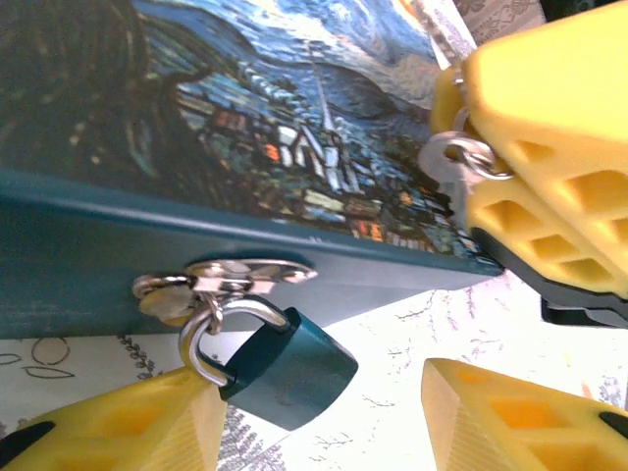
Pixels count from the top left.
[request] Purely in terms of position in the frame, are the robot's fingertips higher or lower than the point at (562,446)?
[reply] In the frame, the robot's fingertips appear higher than the point at (562,446).
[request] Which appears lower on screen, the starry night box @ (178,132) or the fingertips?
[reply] The fingertips are lower in the image.
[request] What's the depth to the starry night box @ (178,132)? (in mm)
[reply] 49 millimeters from the camera.
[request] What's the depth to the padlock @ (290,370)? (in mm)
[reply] 84 millimeters from the camera.
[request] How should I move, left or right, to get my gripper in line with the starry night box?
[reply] Left, judging by the image.
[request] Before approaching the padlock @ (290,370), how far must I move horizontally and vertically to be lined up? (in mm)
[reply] 8 millimeters to the left and 9 millimeters up to line up with the padlock @ (290,370).
